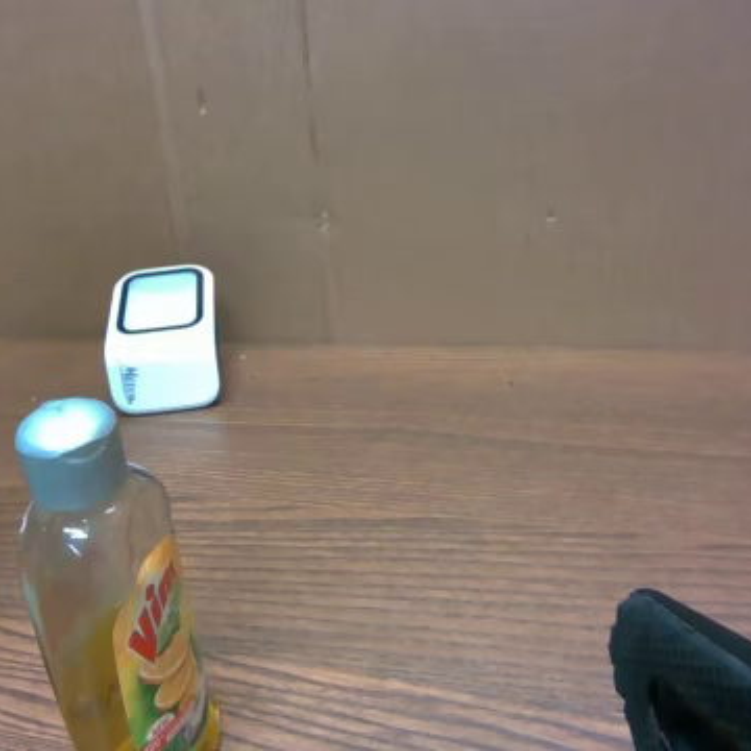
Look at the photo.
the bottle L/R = Left
